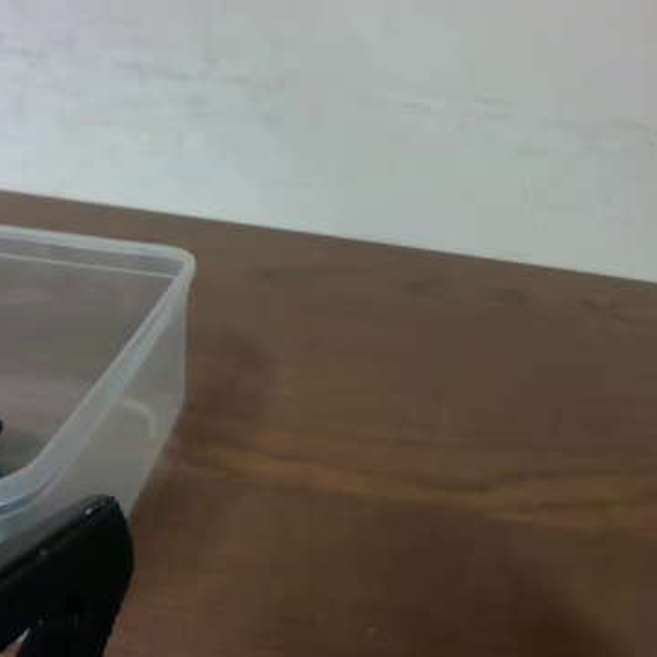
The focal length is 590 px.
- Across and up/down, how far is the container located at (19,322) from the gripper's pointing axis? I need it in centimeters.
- Aligning the claw with the container located at (19,322) in the gripper's frame takes 22.6 cm to the left and 7.2 cm down.
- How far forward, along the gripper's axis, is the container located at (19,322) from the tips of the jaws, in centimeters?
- About 24.6 cm along the axis.
